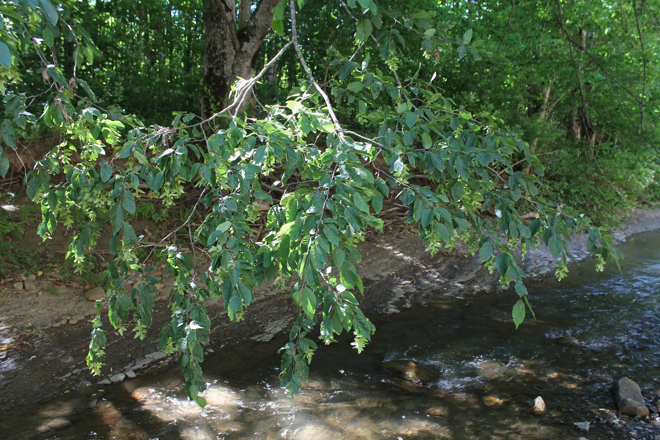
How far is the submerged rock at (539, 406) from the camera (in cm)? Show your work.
Edge pixels: (537, 396), (537, 414)
Real size: about 14.4 cm
Size in the image = 414 - 396 = 18 px
Focal length: about 450 px
Distance = focal length * real size / size in the image = 450 * 14.4 / 18 = 360.0 cm
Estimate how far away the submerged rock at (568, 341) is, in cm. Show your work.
Edge pixels: (554, 339), (580, 342)
Real size: about 26.2 cm
Size in the image = sqrt((580 - 554)^2 + (342 - 339)^2) = 26 px
Distance = focal length * real size / size in the image = 450 * 26.2 / 26 = 453.5 cm
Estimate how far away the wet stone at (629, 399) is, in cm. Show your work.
Edge pixels: (620, 378), (635, 416)
Real size: about 32.1 cm
Size in the image = sqrt((635 - 620)^2 + (416 - 378)^2) = 41 px
Distance = focal length * real size / size in the image = 450 * 32.1 / 41 = 352.3 cm
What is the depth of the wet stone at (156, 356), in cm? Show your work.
Edge pixels: (144, 356), (167, 354)
Real size: about 20.6 cm
Size in the image = sqrt((167 - 144)^2 + (356 - 354)^2) = 23 px
Distance = focal length * real size / size in the image = 450 * 20.6 / 23 = 403.0 cm
